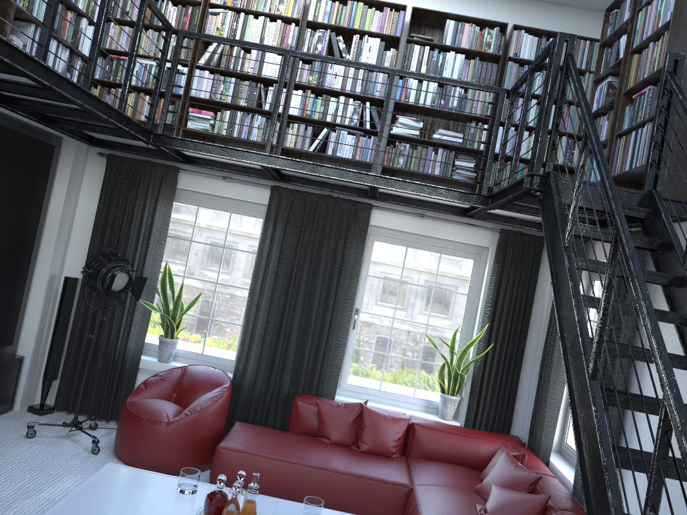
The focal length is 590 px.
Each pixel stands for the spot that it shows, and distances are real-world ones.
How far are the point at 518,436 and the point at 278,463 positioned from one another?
7.14ft

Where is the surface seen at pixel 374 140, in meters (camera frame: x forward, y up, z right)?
(5.21, 0.82, 0.27)

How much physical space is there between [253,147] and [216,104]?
1.64 feet

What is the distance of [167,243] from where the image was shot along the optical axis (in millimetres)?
5640

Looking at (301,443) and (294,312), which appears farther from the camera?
(294,312)

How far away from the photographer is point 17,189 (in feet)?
15.6

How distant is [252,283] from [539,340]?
2637 mm

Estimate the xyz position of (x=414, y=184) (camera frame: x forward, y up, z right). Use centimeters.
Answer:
(452, 38, 54)

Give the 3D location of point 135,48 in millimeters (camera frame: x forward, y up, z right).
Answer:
(4026, 1254, -1406)

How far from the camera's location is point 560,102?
11.1 ft

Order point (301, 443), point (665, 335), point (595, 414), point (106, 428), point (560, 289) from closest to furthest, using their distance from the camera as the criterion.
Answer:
point (595, 414), point (560, 289), point (665, 335), point (301, 443), point (106, 428)

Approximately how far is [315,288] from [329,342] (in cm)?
51

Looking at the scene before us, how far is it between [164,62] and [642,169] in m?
3.44

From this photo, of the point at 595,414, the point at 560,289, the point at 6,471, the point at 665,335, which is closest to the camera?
the point at 595,414

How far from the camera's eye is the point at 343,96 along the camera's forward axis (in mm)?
5242

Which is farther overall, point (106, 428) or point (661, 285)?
point (106, 428)

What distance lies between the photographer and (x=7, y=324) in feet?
16.3

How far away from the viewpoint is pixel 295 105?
5254 millimetres

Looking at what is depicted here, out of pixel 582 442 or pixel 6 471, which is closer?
pixel 582 442

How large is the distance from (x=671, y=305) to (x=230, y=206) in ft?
12.7

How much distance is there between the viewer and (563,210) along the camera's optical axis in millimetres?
3001

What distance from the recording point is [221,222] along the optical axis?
18.5 ft

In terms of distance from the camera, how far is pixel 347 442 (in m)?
4.75
